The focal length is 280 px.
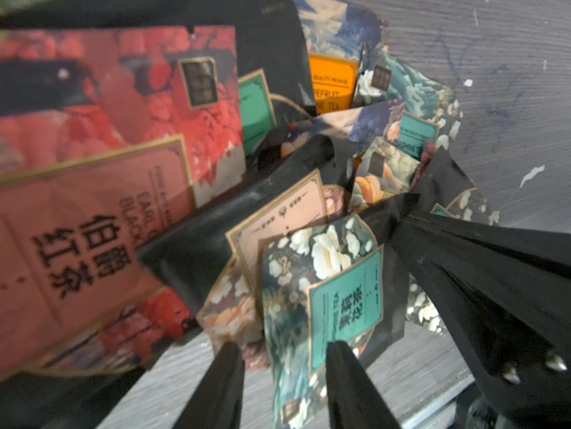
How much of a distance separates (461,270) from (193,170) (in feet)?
0.302

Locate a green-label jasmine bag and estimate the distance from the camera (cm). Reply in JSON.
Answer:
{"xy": [344, 302], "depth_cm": 10.6}

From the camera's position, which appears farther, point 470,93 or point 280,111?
point 470,93

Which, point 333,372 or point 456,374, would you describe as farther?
point 456,374

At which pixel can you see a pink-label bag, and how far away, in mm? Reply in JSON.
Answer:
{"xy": [35, 240], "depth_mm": 53}

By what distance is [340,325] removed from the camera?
0.107 metres

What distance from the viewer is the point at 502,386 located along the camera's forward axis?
10.2 cm

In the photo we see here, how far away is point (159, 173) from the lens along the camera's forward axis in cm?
6.4

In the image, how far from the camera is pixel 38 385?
63 mm

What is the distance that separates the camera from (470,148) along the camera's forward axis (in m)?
0.170

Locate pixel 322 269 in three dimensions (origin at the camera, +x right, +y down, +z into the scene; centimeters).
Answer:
(1.2, 1.7, 9.7)

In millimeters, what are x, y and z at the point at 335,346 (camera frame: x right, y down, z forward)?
(15, 37, 87)

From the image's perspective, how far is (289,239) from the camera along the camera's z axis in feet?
0.292

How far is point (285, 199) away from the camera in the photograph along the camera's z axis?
84 mm

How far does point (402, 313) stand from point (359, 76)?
0.354 ft

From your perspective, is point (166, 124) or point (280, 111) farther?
point (280, 111)

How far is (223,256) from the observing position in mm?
77

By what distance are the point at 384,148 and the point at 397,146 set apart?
1.6cm
